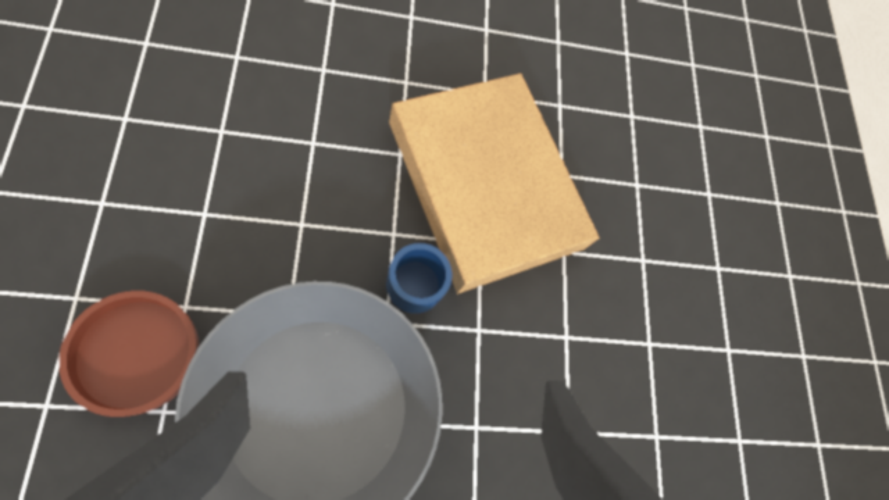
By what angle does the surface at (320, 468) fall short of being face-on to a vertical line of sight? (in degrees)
Around 0 degrees
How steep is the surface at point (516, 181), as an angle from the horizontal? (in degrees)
Around 0 degrees
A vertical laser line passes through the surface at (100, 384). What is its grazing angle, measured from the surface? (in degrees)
Around 90 degrees
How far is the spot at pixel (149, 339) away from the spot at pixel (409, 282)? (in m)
Around 0.145 m
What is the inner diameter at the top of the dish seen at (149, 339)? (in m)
Around 0.058 m
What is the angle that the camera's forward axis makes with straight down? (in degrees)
Around 21 degrees
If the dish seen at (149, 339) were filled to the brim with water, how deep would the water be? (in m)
Around 0.009 m
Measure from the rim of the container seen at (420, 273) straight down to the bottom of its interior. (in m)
Around 0.024 m
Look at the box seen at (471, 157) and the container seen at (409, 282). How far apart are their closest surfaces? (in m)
Around 0.005 m
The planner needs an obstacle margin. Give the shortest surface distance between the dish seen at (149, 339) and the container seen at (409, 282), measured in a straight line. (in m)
Around 0.106 m
